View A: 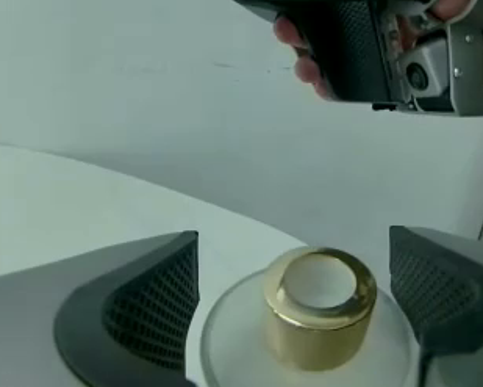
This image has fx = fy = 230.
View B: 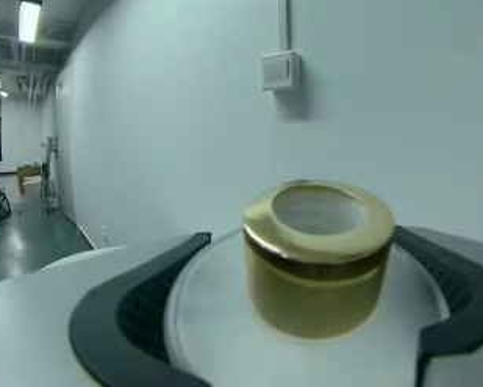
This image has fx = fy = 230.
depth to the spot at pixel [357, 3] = 0.34 m
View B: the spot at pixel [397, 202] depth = 0.41 m
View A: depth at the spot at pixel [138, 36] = 0.35 m
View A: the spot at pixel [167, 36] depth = 0.34 m
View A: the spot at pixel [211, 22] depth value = 0.33 m
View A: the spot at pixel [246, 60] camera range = 0.35 m
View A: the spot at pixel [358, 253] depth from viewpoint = 0.50 m
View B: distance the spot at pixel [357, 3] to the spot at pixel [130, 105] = 1.18 m
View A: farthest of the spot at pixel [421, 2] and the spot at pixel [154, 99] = The spot at pixel [154, 99]
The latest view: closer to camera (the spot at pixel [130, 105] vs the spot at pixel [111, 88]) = The spot at pixel [130, 105]
